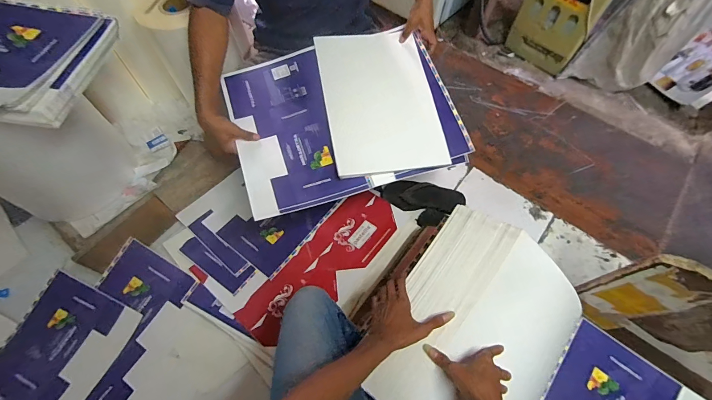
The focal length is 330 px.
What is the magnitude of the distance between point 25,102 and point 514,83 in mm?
1458

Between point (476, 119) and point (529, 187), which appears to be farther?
point (476, 119)

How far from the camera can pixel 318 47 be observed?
0.926 metres

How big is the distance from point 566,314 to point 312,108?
78.3 centimetres

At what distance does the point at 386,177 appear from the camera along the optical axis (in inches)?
32.55

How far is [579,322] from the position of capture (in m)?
0.782

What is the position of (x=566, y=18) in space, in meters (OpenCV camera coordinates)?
(0.793, -0.684, 1.250)

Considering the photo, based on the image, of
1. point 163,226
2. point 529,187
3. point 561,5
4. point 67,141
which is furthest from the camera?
point 561,5

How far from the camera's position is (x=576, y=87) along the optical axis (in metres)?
1.389

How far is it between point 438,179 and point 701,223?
0.859m

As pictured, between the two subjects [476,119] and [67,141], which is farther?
[476,119]

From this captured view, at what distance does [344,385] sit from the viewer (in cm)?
50.0

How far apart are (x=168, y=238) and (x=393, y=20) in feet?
4.165

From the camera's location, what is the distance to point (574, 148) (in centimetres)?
117.8

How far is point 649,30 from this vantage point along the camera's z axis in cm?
113.3

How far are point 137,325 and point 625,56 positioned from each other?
1.848 metres

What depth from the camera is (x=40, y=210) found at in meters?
0.839

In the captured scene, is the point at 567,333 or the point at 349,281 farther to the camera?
the point at 349,281

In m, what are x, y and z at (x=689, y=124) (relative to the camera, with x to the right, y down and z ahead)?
(1.260, -0.286, 1.255)

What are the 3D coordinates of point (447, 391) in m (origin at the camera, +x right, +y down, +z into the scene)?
(0.159, 0.332, 0.575)

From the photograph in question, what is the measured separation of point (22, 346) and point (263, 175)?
0.793 m

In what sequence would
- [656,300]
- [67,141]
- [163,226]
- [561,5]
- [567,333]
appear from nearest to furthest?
1. [656,300]
2. [567,333]
3. [67,141]
4. [163,226]
5. [561,5]

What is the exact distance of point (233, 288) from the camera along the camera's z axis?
36.52 inches
